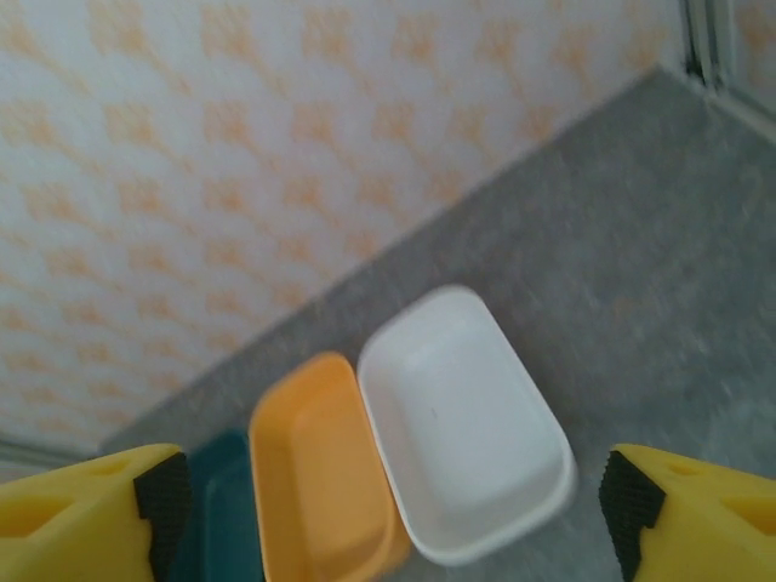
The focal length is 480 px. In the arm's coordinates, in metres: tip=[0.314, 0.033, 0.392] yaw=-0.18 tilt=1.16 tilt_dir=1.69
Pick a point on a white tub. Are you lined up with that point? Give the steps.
White tub: pixel (473, 445)
Spot straight below the gripper: (681, 575)
Offset right in the picture ~ -0.153 m
Offset up in the picture ~ 0.121 m
Picture right, in the arm's axes = (cos(yaw), sin(yaw)) = (cos(-0.18), sin(-0.18)) = (0.984, -0.179)
Picture up, in the arm's axes = (-sin(yaw), cos(yaw)) = (0.179, 0.984)
Move = offset right * picture right + offset up * picture up = -0.153 * (0.984, -0.179) + 0.121 * (0.179, 0.984) = (-0.129, 0.146) m
Goal = tip + move = (0.314, 0.033) + (-0.129, 0.146) = (0.185, 0.179) m
Distance to move = sqrt((-0.129)**2 + 0.146**2) = 0.195 m
Lined up (within 0.02 m)? 0.195 >= 0.02, so no
